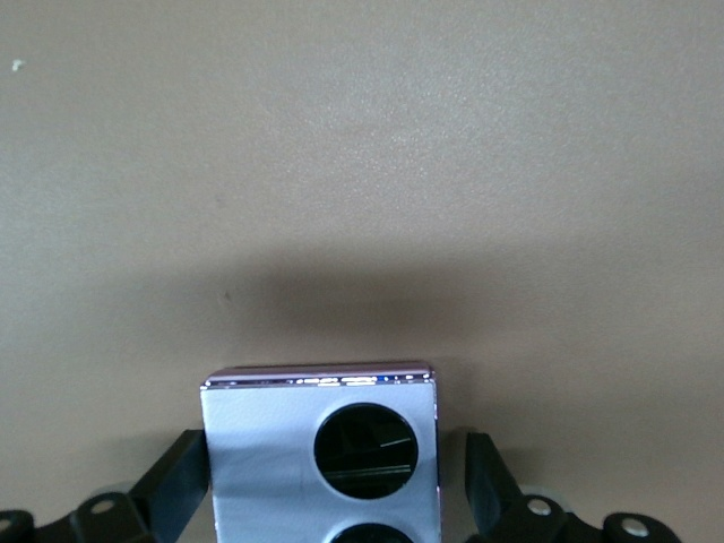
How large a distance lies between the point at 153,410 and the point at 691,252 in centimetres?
18.5

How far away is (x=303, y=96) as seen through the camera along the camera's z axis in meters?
0.135

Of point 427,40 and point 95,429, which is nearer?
point 427,40

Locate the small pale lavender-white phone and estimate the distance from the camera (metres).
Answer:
(319, 446), 0.134 metres

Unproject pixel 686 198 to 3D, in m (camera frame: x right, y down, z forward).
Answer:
(0.099, -0.024, 0.134)

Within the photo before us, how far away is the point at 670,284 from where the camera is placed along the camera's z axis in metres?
0.137

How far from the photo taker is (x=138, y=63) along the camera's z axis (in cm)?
13.5

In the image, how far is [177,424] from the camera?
15.2 centimetres

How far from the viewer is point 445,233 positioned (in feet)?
0.455

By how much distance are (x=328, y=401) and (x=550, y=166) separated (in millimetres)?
99

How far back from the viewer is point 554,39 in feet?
0.424

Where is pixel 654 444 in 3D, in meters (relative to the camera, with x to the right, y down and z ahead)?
(0.096, 0.056, 0.144)

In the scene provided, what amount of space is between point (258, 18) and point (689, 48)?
128mm

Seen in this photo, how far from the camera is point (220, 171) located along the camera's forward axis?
139 mm

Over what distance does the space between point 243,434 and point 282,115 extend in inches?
3.92

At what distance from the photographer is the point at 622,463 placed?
0.479 feet
